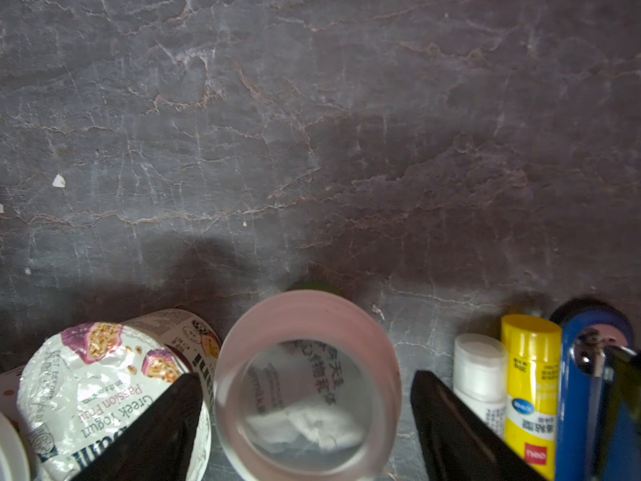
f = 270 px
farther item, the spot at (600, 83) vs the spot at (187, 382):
spot at (600, 83)
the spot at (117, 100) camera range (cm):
16
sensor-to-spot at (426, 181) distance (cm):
16
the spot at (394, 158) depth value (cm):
16
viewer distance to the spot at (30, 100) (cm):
16
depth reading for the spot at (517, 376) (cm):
15
